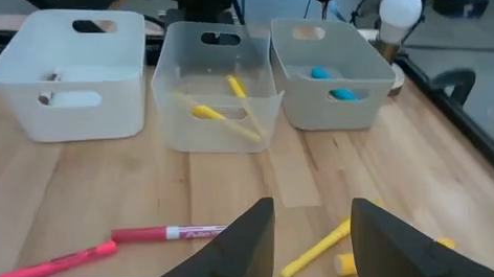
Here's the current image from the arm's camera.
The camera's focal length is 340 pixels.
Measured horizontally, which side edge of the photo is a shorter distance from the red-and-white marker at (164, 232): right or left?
left
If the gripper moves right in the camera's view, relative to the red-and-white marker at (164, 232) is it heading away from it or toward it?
away from it
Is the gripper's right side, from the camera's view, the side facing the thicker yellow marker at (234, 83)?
no
